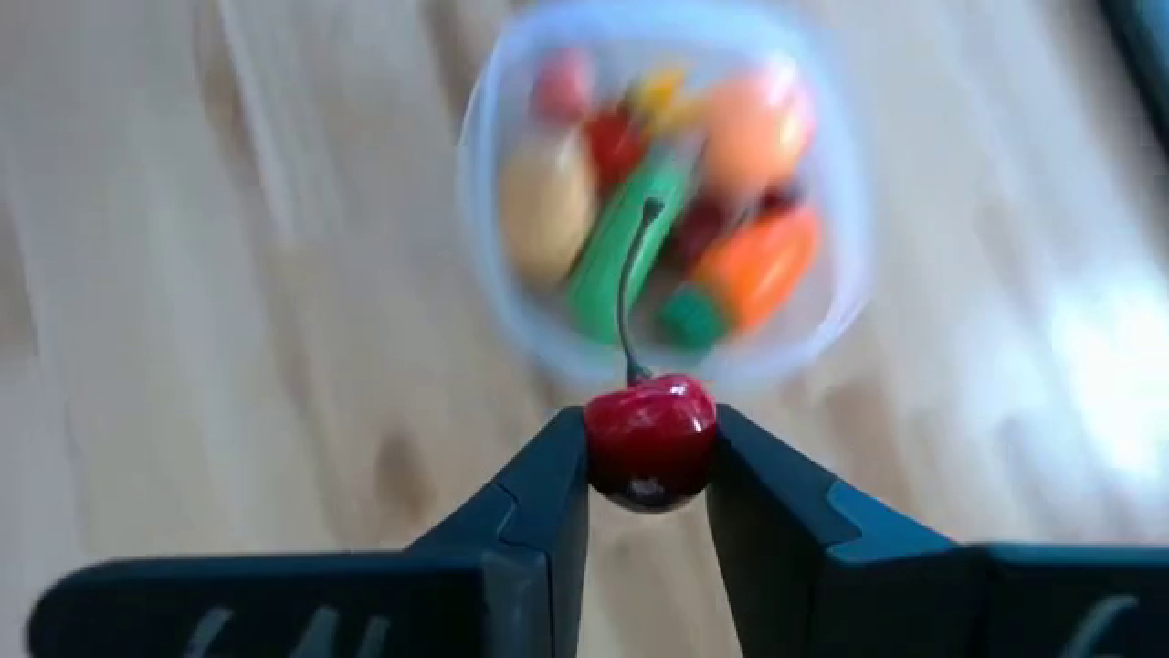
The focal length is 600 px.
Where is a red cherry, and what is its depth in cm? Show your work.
Pixel: (618, 147)
Edges: (593, 155), (646, 141)
Apparent size = sqrt((646 - 593)^2 + (155 - 141)^2) = 55 px
True size ≈ 2.5 cm
Distance from the camera = focal length * true size / apparent size = 600 * 2.5 / 55 = 27.3 cm
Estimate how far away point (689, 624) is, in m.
0.26
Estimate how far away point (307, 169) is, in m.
0.26
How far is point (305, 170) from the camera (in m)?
0.26
